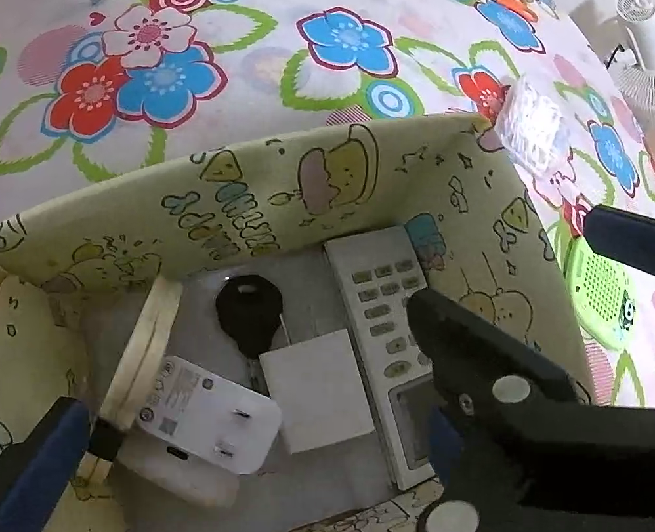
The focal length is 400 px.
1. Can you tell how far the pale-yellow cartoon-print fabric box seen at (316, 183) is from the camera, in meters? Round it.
roughly 0.14 meters
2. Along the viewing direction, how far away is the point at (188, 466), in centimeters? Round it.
roughly 12 centimeters
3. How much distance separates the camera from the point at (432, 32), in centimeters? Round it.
roughly 30 centimeters
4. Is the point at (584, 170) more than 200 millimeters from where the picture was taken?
yes
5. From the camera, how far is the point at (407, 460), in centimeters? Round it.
roughly 16 centimeters
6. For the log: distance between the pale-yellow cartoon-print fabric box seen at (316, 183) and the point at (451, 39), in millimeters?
roughly 268 millimeters
